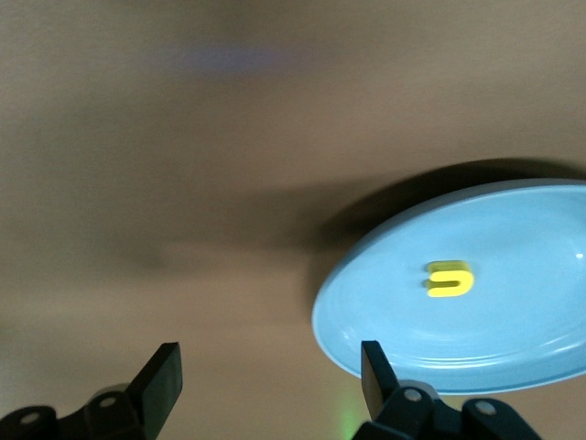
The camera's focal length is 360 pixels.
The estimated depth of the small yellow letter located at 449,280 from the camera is 8 inches.
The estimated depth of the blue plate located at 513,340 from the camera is 10 inches.
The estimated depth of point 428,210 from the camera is 6 inches.
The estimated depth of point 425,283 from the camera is 8 inches.
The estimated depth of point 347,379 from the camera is 12 inches.
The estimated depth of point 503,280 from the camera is 8 inches.
